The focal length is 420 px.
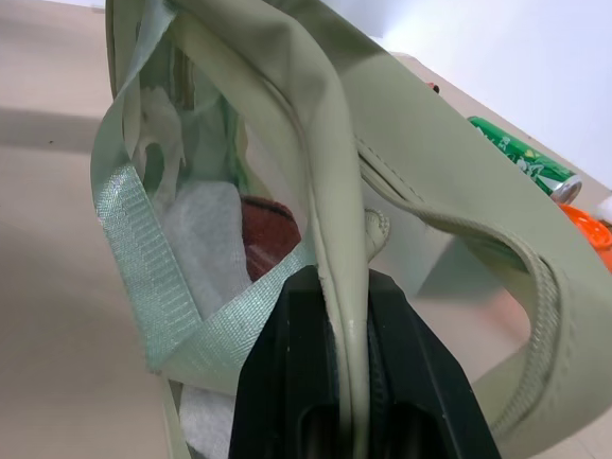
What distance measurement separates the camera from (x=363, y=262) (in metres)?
0.077

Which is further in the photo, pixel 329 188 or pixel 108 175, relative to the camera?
pixel 108 175

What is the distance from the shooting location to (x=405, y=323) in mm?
68

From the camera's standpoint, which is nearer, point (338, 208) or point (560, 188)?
point (338, 208)

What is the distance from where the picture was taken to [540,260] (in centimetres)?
8.2

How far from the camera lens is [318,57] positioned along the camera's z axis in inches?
4.14

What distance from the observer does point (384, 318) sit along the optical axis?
69 mm

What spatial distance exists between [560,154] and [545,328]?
676 mm

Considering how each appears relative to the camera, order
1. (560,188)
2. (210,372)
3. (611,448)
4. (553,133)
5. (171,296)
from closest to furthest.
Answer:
1. (210,372)
2. (171,296)
3. (611,448)
4. (560,188)
5. (553,133)

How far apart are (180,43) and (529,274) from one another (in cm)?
12.7

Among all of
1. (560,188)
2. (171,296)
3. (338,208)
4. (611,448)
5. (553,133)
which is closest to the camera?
(338,208)

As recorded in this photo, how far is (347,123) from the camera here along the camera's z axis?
96 millimetres

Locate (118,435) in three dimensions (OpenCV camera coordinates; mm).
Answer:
(-83, 91, 182)

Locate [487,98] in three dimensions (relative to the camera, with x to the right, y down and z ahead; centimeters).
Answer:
(32.1, -23.3, 74.9)

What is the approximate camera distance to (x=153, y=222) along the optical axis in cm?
15.8

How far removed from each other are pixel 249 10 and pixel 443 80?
2.617 ft

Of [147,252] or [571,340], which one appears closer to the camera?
[571,340]

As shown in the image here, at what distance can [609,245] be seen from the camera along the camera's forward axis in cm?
34.3

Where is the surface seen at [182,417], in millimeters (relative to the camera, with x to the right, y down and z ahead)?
(-55, 85, 187)

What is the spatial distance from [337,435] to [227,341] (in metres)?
0.054

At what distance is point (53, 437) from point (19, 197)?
0.573ft

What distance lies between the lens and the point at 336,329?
6.8 cm

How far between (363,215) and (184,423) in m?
0.149
